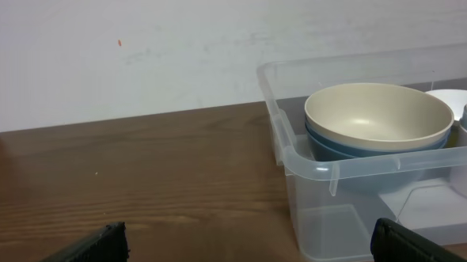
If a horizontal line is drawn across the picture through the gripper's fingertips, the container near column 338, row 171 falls above it.
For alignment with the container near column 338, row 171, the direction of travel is right.
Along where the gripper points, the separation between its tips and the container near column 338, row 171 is 8 centimetres.
